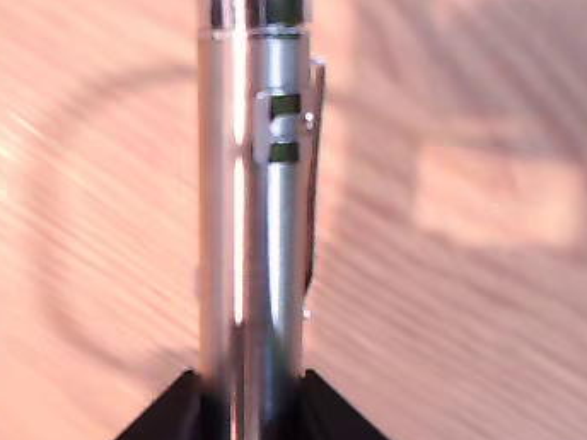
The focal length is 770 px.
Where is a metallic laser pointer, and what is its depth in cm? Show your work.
Location: (261, 84)
Endpoints: (200, 224), (313, 222)
Span in pixels = √((313 − 200)² + (224 − 222)²) = 113 px
Physical span ≈ 1.7 cm
Distance = focal length × physical span ÷ span in pixels = 770 × 1.7 ÷ 113 = 11.6 cm
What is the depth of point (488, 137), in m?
0.187
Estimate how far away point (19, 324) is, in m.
0.198
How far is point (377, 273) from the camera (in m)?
0.193
